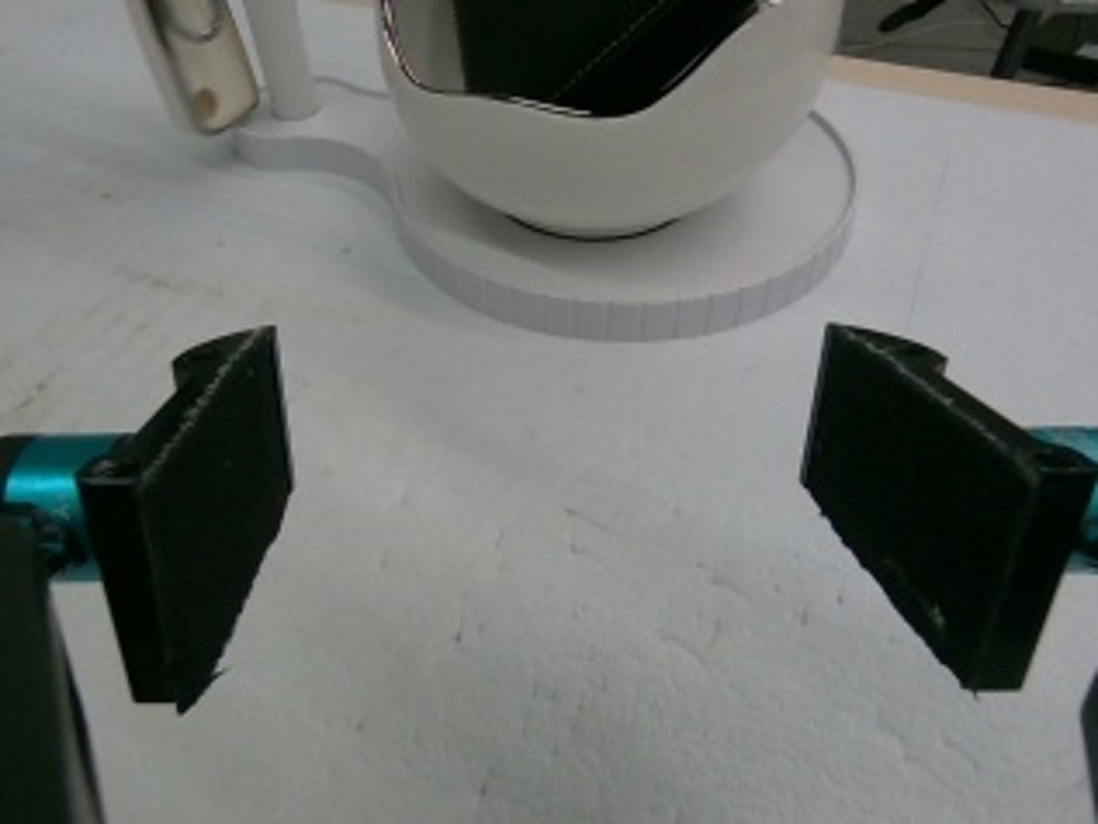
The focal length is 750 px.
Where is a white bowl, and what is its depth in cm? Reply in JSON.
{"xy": [583, 174], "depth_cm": 19.9}
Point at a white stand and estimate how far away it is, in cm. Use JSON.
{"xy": [684, 282], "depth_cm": 22.9}
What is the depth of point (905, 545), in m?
0.091
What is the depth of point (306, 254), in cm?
26.9
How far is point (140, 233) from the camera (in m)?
0.285
